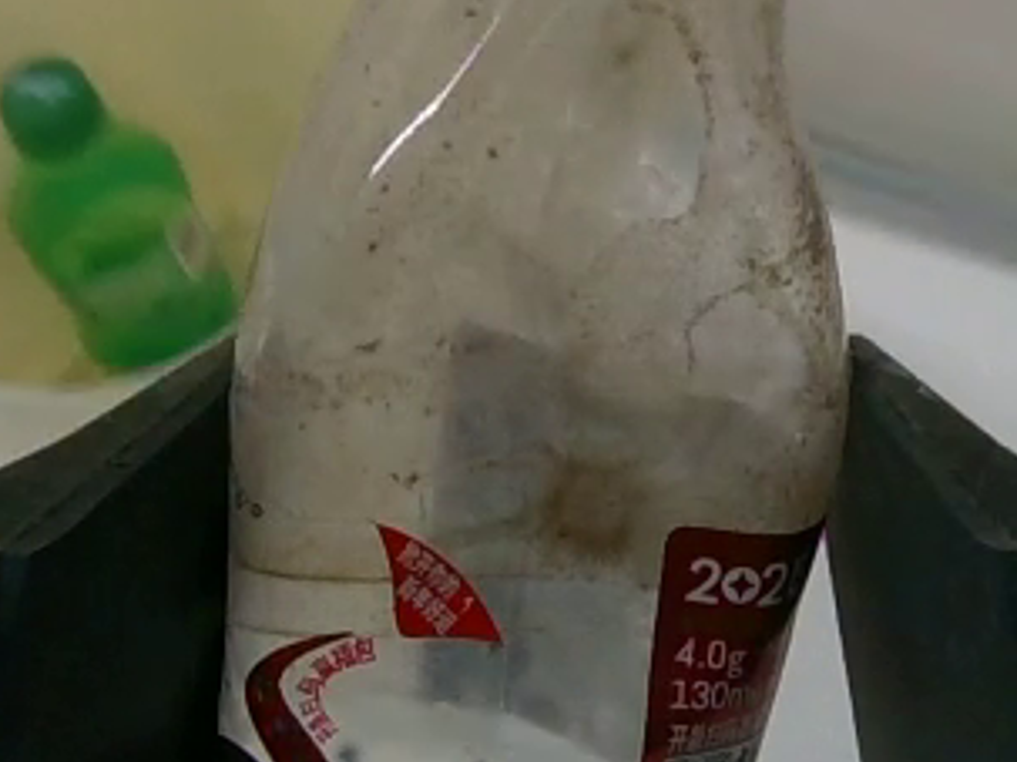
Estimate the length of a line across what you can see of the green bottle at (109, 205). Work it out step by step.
Actual size ≈ 5.7 cm
Edges: (20, 243), (181, 175)
Size in the image = √((181 − 20)² + (243 − 175)²) = 175 px
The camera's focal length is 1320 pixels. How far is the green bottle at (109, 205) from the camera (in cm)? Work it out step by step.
Depth = focal length × actual size / size in the image = 1320 × 5.7 / 175 = 43.0 cm
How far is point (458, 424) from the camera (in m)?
0.106
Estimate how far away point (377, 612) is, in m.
0.109
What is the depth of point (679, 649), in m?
0.112
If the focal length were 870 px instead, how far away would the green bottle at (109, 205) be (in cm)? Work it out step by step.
Depth = focal length × actual size / size in the image = 870 × 5.7 / 175 = 28.3 cm
